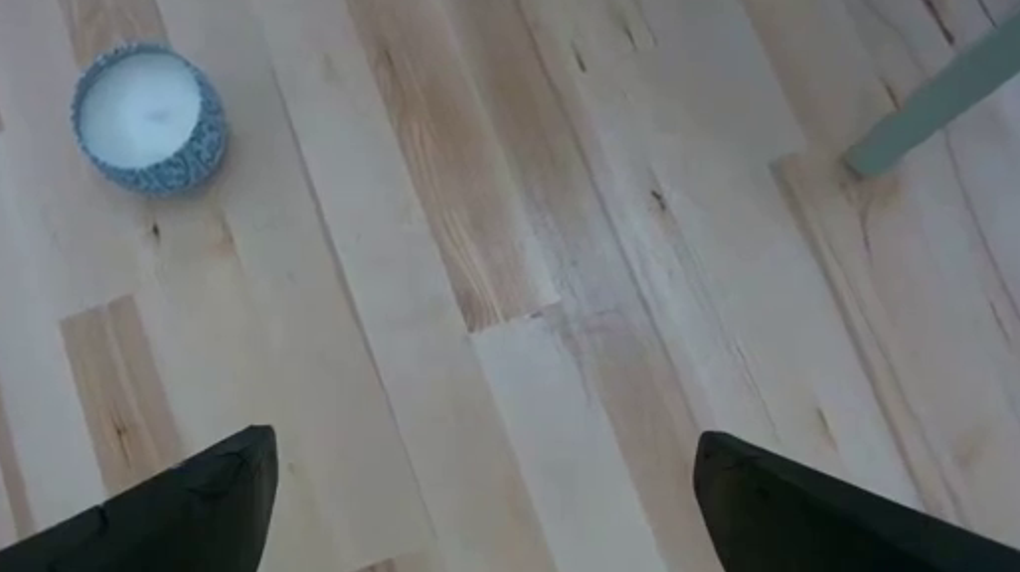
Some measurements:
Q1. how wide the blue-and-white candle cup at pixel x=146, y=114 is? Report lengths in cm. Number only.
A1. 6.7

